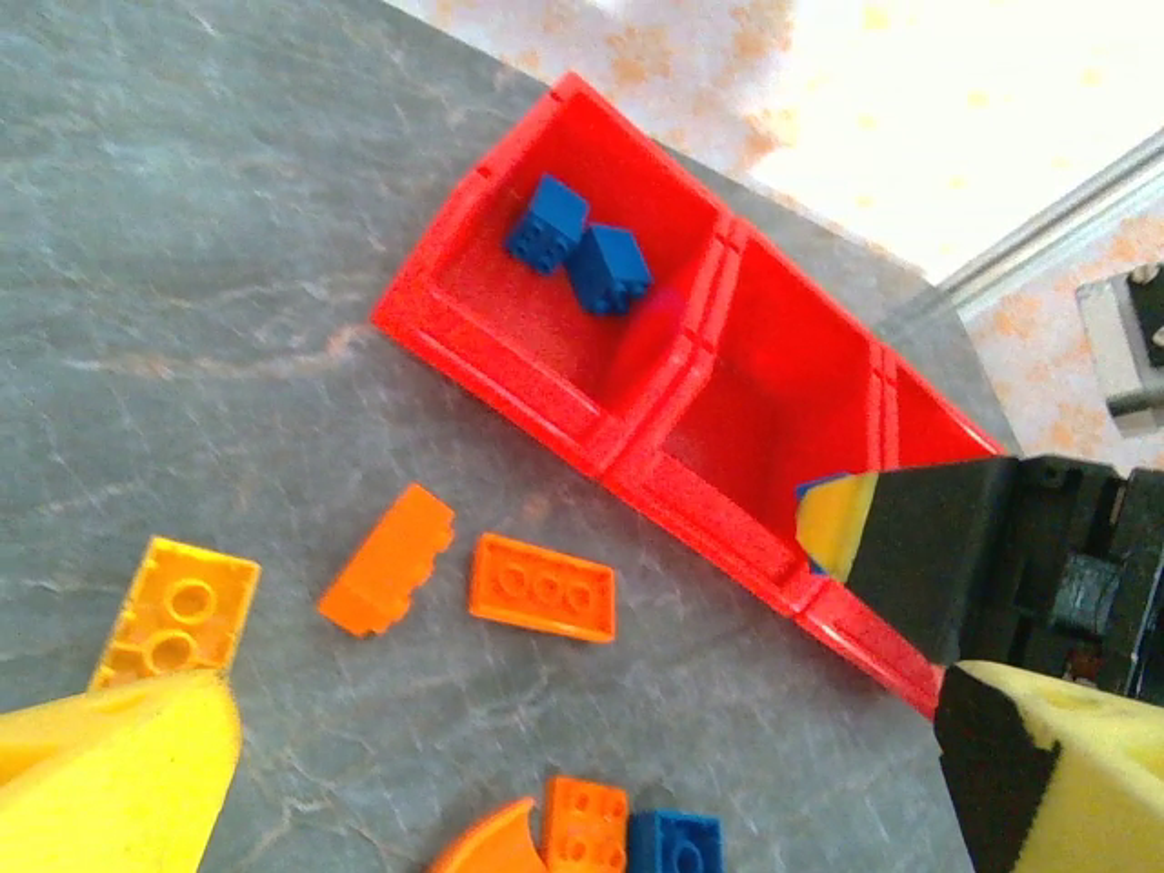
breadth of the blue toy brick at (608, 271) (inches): 1.7
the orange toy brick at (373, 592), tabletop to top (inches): 1.2
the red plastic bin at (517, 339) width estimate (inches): 4.7
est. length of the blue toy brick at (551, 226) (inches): 1.9
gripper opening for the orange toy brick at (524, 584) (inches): 1.4
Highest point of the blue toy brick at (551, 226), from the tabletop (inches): 1.4
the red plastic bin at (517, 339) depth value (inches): 14.5
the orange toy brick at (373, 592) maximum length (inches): 2.2
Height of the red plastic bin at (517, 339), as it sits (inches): 3.1
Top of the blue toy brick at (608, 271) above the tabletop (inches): 1.4
